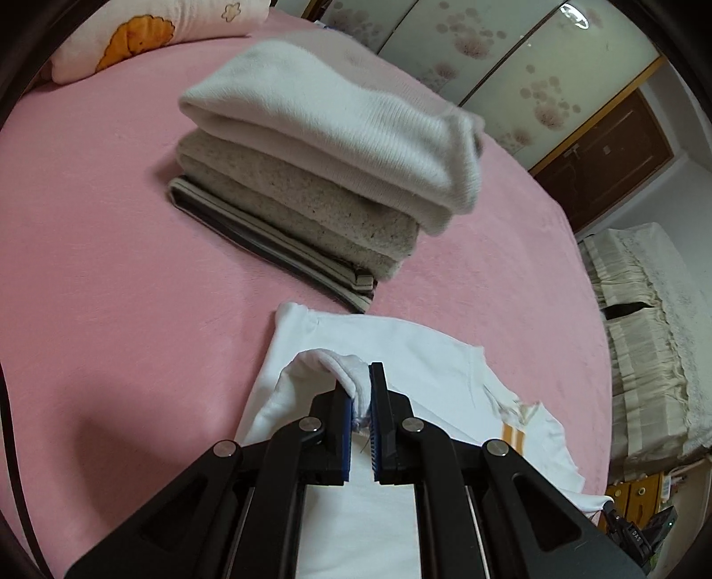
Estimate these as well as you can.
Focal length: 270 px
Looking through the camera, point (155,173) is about 0.193 metres away.
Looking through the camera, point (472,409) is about 0.237 metres away.
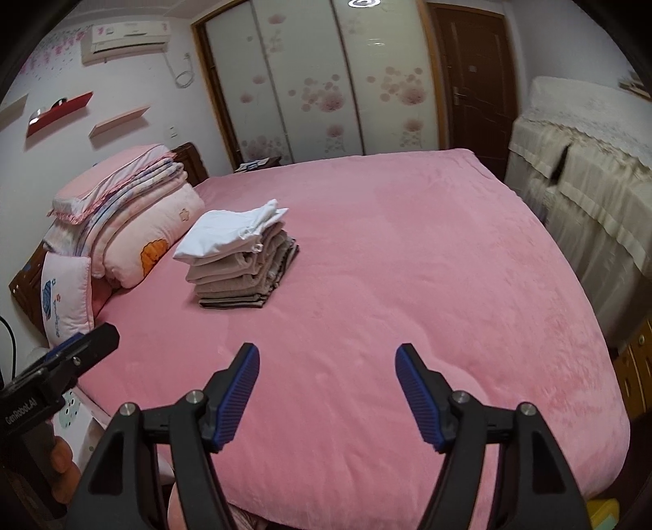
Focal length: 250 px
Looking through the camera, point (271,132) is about 2.133 metres away.
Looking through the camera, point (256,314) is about 0.577 metres away.
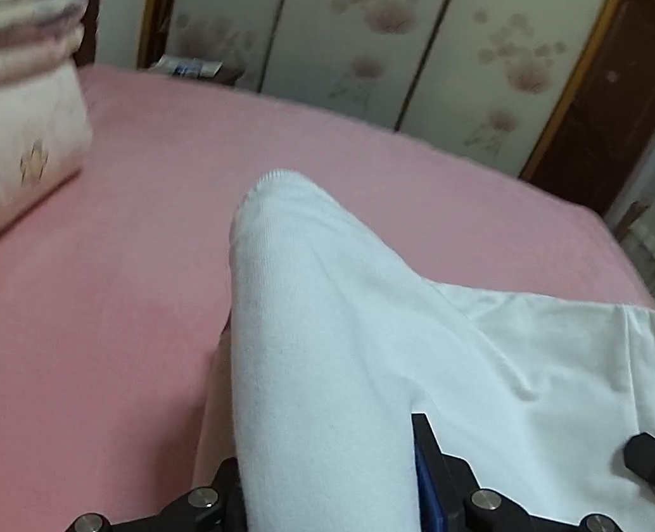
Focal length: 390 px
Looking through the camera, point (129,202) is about 0.647 metres away.
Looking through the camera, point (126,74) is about 1.214 metres away.
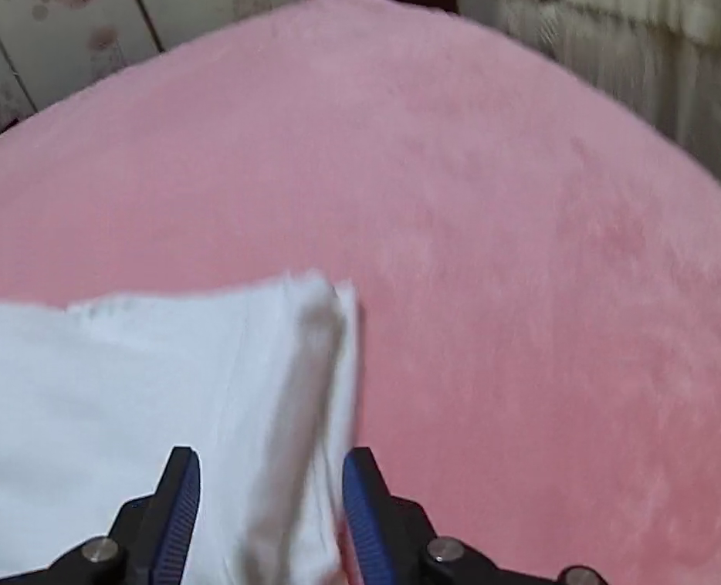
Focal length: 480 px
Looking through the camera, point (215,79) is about 0.751 metres away.
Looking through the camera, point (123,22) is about 1.683 metres away.
